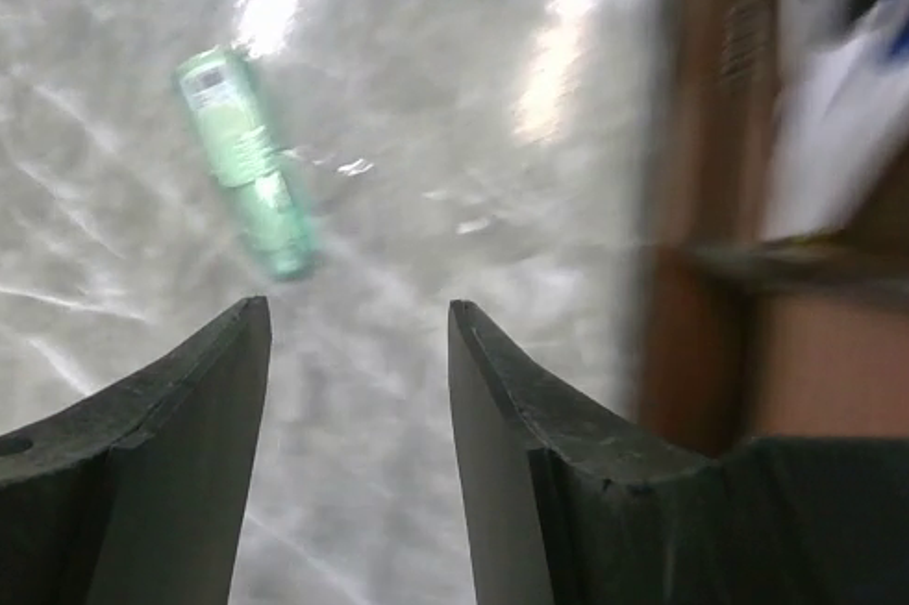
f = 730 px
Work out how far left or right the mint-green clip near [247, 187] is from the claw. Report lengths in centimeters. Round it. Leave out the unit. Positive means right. -4
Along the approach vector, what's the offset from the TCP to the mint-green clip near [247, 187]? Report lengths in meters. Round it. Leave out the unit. 0.10
